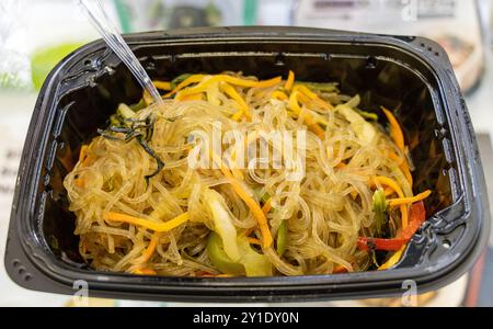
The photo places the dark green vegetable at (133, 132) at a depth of 37.0 centimeters.
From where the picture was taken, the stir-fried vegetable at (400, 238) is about 35.5 centimeters away.
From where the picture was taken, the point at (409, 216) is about 36.8 centimeters away.
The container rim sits 32.3 centimeters from the camera.
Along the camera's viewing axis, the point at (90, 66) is 39.4 centimeters out.
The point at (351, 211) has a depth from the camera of 36.4 centimeters.
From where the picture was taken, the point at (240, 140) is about 36.2 centimeters away.
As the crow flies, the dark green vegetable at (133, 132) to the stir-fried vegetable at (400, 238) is 13.3 centimeters.
